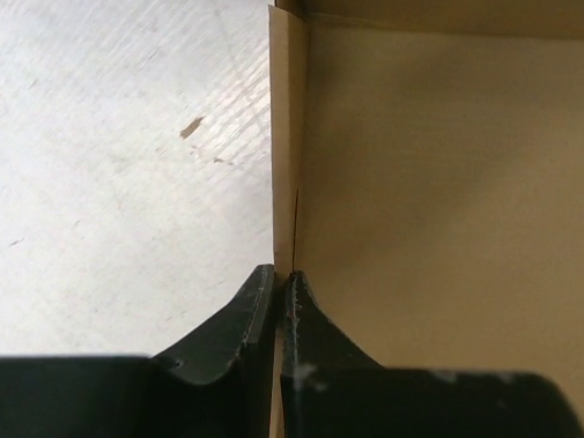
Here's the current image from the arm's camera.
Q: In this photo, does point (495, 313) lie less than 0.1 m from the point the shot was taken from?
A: No
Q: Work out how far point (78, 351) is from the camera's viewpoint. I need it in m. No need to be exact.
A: 0.24 m
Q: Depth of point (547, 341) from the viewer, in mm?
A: 204 mm
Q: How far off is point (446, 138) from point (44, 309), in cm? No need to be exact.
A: 21 cm
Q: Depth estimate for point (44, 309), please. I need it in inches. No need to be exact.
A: 9 in
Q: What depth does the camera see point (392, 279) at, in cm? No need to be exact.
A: 20 cm
